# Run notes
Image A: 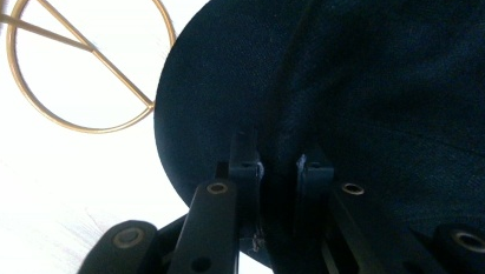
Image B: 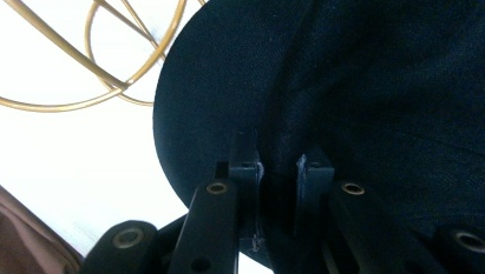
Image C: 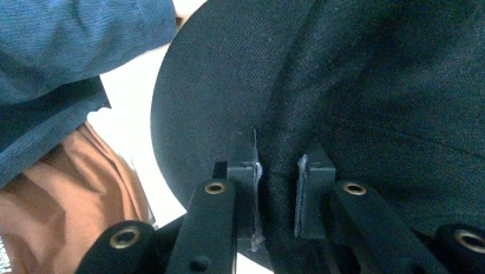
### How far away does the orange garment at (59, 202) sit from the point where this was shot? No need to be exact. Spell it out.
Thirty-nine centimetres.

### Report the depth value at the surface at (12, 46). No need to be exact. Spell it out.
Twenty-eight centimetres.

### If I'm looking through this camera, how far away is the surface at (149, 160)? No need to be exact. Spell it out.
Forty-one centimetres.

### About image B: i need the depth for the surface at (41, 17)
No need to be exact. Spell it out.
Thirty-one centimetres.

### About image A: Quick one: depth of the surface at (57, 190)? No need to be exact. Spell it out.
Twenty-six centimetres.

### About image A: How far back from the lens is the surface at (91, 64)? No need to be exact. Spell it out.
Twenty-five centimetres.

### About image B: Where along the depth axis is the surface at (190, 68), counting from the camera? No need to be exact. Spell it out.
Fourteen centimetres.

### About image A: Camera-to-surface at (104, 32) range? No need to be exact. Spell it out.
Twenty-four centimetres.

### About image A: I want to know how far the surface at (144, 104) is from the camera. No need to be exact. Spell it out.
Twenty-five centimetres.

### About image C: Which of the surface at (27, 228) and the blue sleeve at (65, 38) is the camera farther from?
The surface at (27, 228).

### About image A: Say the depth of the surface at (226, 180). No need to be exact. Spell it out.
Eight centimetres.

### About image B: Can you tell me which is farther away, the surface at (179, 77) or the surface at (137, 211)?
The surface at (137, 211).

